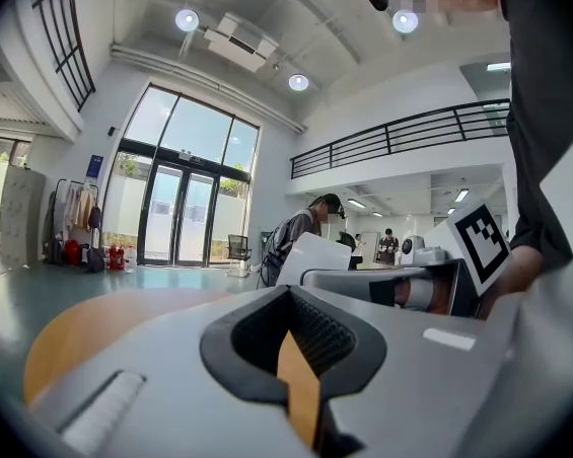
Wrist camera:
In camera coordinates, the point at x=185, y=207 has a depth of 3065 mm.
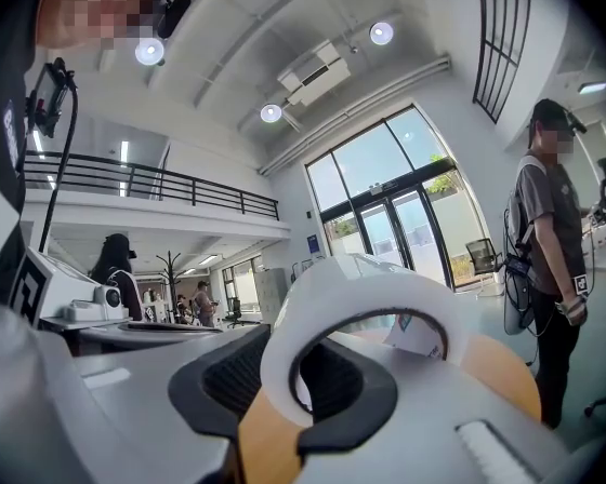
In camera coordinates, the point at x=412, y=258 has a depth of 3062 mm.
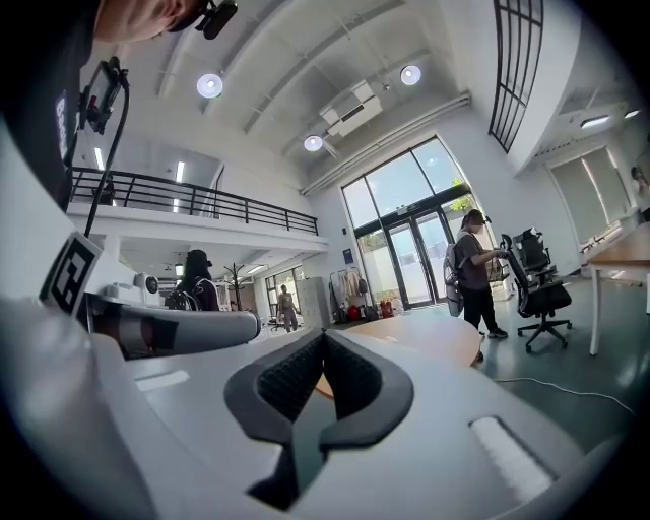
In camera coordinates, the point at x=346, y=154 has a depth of 4204 mm.
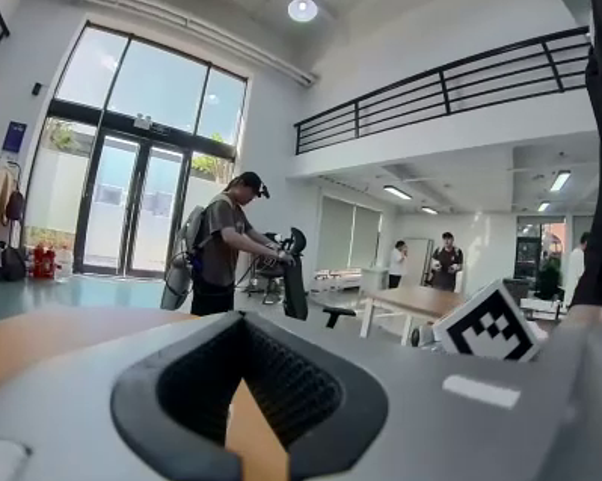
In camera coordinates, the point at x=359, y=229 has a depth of 6437 mm.
